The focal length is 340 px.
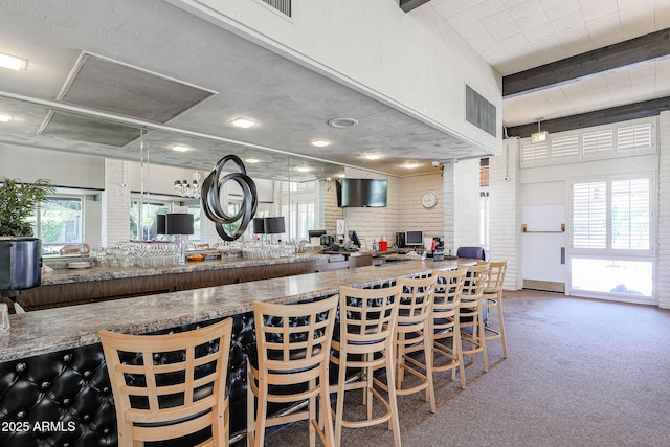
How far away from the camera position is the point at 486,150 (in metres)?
5.07

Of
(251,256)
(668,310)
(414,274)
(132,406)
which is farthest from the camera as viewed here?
(668,310)

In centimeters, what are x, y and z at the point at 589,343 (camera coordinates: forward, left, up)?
(413, -313, -148)

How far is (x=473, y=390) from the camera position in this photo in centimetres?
291

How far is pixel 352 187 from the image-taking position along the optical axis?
6418mm

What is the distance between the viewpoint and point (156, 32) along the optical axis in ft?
7.06

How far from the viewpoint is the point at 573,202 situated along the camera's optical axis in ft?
22.8

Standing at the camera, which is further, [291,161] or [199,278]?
[291,161]

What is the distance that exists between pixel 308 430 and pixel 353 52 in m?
2.81

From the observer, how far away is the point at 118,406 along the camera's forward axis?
1189 mm

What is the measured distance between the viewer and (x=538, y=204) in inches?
292

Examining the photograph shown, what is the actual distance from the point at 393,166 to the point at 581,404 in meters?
5.13

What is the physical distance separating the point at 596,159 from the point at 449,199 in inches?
127

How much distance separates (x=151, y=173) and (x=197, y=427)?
386cm

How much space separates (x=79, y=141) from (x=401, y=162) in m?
5.04

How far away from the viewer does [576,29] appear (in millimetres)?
3854

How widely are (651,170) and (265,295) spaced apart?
24.7 ft

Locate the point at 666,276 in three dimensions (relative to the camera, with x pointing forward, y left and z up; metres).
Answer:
(5.84, -5.76, -0.93)

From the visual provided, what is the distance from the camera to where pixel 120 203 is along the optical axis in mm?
4137

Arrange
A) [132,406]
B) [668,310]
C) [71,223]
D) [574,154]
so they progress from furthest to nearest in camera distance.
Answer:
[574,154], [668,310], [71,223], [132,406]

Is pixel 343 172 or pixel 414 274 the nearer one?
pixel 414 274

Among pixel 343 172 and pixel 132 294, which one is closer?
pixel 132 294

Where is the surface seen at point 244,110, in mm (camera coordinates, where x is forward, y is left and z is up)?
(3615, 973, 1215)
